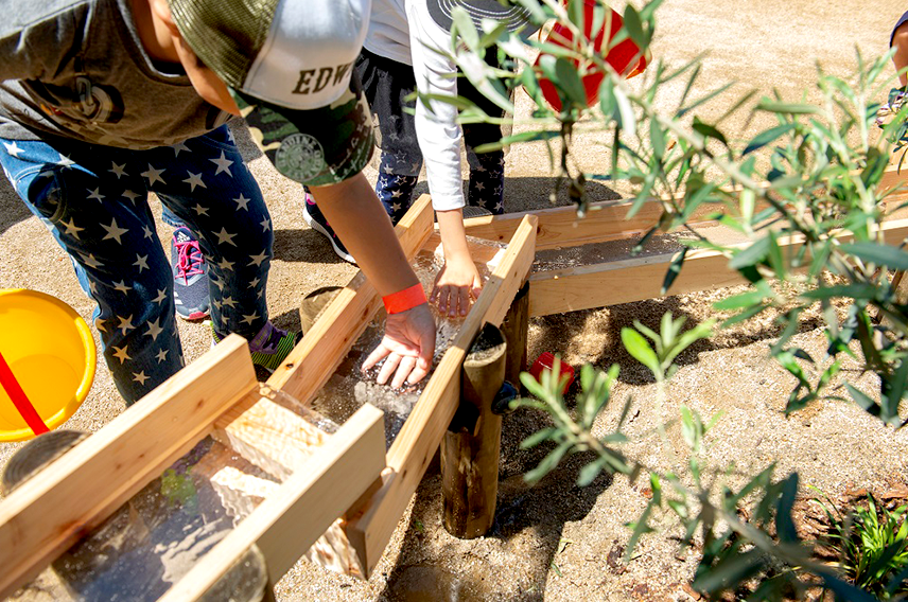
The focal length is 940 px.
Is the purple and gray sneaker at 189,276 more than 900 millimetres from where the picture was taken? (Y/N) Y.
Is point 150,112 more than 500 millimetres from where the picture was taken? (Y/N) Y.
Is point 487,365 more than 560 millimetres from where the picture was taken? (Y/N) Y.
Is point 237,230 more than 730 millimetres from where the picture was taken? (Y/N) Y.
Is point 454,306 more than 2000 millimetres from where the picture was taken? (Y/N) N.
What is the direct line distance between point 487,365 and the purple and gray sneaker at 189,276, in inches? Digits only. 28.0
